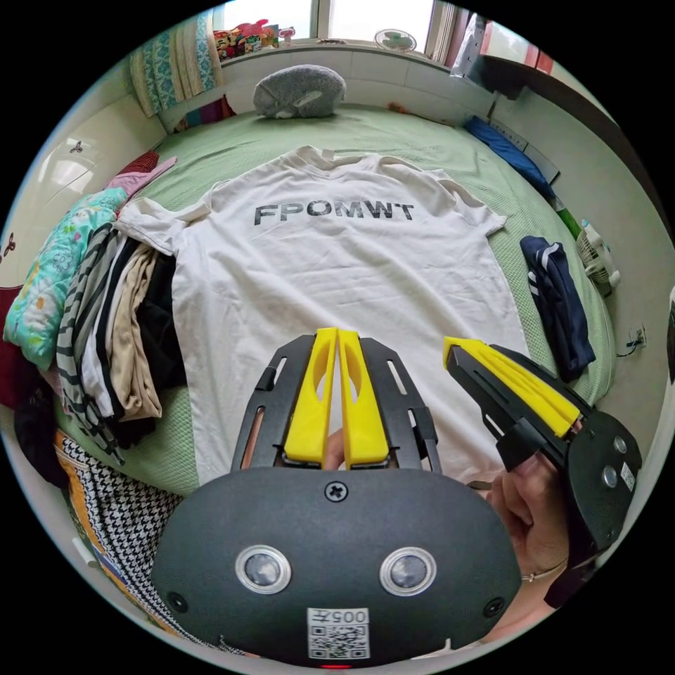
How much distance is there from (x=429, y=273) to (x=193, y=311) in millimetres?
321

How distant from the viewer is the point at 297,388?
8.4 centimetres

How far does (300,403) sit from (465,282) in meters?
0.298

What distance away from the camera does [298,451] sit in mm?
62

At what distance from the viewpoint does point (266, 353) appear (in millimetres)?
227

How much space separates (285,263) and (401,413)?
249mm

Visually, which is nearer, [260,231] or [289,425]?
[289,425]

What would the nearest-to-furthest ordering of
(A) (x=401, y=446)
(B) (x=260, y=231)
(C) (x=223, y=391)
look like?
(A) (x=401, y=446)
(C) (x=223, y=391)
(B) (x=260, y=231)

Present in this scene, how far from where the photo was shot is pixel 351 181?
307 millimetres

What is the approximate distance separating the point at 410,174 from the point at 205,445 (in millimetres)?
583

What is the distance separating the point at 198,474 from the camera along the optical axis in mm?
194

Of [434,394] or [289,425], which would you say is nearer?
[289,425]

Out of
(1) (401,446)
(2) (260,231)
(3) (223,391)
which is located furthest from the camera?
(2) (260,231)

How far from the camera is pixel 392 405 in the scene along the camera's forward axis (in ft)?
0.257

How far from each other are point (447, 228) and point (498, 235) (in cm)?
13.8

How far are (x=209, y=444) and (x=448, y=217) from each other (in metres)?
0.532

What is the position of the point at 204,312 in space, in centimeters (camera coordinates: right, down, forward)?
(-16.0, -3.6, 19.7)

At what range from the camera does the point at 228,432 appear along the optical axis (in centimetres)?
20.3

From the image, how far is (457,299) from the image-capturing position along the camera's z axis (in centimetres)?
25.1

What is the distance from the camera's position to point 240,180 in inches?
10.89

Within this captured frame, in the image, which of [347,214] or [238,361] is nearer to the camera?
[238,361]

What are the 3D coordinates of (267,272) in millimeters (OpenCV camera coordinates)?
(-98, -95, 245)

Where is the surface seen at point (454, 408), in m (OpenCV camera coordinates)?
(0.144, 0.083, 0.215)
